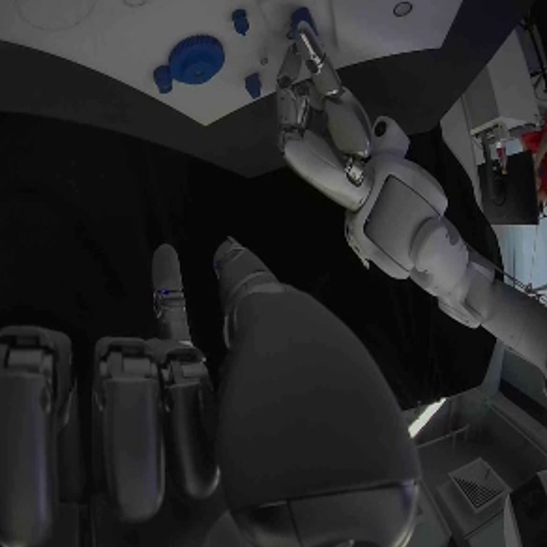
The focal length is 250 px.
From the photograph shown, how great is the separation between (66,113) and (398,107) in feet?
1.961

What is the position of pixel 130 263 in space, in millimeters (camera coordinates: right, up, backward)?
(-458, 36, -726)

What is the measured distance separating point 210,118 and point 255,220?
67.1 centimetres

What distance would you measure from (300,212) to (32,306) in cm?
103.0

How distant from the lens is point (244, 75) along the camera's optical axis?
12.09 inches

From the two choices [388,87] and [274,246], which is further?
[274,246]

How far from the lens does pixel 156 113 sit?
32.8 centimetres

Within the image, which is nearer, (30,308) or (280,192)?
(30,308)

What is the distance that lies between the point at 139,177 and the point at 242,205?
1.430 feet

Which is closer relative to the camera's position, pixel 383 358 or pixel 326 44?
pixel 326 44

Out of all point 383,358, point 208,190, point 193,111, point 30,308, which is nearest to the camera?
point 193,111

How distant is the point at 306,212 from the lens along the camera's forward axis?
43.14 inches

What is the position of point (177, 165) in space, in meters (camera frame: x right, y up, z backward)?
(-0.348, 0.335, -0.877)

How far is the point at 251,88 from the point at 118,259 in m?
0.625

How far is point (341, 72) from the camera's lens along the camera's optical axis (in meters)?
0.345

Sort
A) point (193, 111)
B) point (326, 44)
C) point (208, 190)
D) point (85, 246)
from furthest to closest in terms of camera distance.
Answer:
1. point (208, 190)
2. point (85, 246)
3. point (193, 111)
4. point (326, 44)

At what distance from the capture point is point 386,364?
118.5cm

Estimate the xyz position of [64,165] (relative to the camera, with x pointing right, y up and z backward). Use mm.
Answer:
(-632, 301, -589)

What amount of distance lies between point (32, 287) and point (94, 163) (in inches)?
14.81

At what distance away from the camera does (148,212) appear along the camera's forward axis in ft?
2.586

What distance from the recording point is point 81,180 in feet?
2.062

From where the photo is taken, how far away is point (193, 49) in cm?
21.5

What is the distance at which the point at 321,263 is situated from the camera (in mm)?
1118
